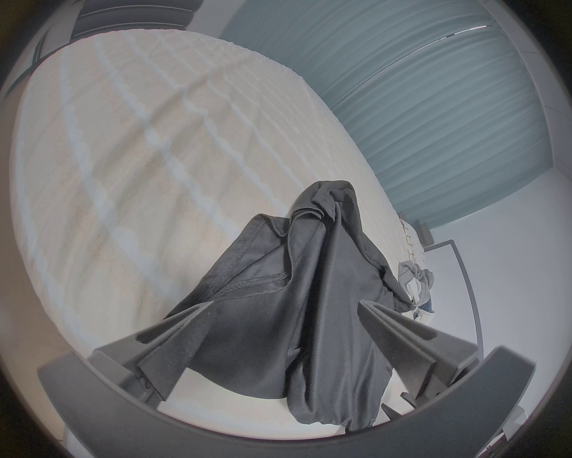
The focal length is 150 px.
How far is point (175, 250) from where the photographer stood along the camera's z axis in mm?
107

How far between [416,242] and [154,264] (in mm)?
1514

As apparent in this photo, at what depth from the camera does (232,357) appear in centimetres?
9.6

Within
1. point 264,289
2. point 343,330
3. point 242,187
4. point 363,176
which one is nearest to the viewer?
point 264,289

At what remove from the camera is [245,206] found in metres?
0.168

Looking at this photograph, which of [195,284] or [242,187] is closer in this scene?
[195,284]

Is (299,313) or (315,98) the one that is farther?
(315,98)

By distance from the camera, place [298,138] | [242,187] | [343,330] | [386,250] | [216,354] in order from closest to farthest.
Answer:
[216,354] → [242,187] → [343,330] → [298,138] → [386,250]

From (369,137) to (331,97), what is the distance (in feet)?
1.689

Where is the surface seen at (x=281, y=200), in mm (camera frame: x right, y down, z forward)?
(-6, -39, 212)

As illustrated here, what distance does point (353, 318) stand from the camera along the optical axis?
0.731 feet

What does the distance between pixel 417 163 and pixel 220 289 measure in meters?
1.792

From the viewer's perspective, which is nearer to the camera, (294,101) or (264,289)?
(264,289)

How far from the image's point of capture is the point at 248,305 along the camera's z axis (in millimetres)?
122

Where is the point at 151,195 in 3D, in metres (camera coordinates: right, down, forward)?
(-0.114, -0.028, 0.104)

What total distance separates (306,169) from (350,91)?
1.418m

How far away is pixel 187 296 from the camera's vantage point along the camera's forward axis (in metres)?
0.096

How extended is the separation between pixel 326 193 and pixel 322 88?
1.520 metres

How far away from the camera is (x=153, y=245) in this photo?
3.79 inches

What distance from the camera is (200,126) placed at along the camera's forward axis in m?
0.158

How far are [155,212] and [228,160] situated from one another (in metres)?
0.104

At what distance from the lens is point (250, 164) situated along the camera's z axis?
0.639ft

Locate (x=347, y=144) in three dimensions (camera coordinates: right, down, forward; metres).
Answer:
(0.342, -0.462, 0.751)
